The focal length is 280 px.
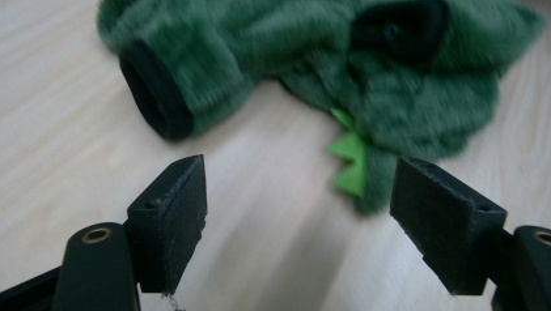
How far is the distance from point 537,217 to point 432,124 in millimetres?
72

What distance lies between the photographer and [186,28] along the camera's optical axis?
133 mm

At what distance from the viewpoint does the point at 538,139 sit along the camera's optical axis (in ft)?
0.532

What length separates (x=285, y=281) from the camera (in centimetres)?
11.8

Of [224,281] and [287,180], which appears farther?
[287,180]

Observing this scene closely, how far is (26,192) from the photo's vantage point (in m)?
0.129

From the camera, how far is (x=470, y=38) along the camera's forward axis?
121 mm

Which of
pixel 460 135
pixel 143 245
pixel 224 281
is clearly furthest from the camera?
pixel 460 135

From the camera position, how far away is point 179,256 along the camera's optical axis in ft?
0.243

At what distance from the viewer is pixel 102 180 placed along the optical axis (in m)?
0.134

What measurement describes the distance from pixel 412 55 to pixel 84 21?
0.203m

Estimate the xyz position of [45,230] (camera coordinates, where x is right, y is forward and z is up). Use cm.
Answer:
(-10.0, 12.2, -3.3)

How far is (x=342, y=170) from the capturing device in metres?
0.145

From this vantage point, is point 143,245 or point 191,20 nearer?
point 143,245

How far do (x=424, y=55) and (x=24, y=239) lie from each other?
0.628 feet

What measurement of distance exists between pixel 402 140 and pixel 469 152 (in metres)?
0.053

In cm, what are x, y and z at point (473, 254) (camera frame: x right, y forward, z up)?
(4.6, 6.5, -2.3)
